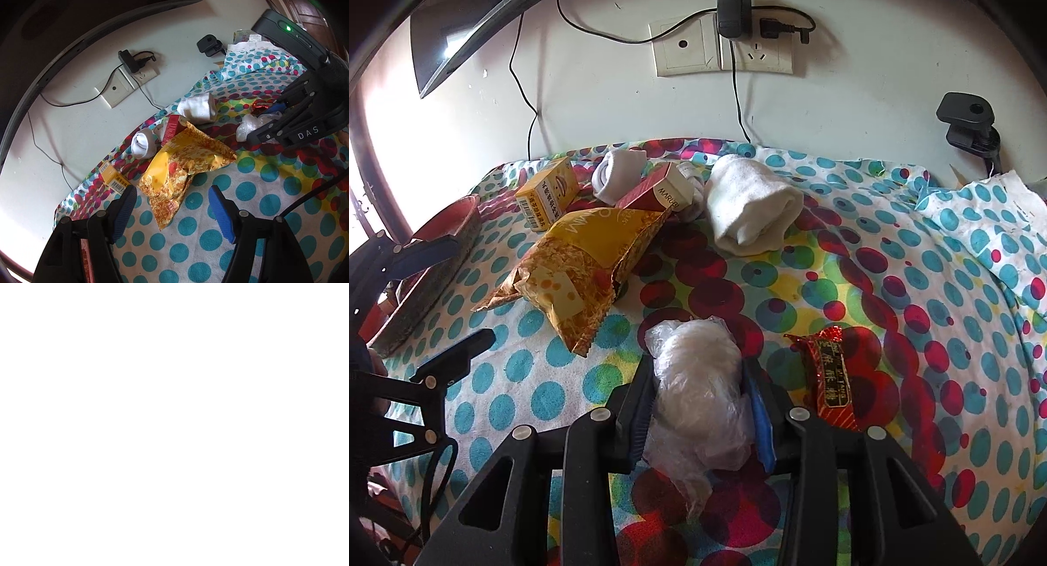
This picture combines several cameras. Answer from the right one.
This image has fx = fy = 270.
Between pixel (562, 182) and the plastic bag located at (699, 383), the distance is 278 mm.
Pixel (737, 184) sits 164 mm from the camera.
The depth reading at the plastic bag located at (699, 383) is 93 mm.
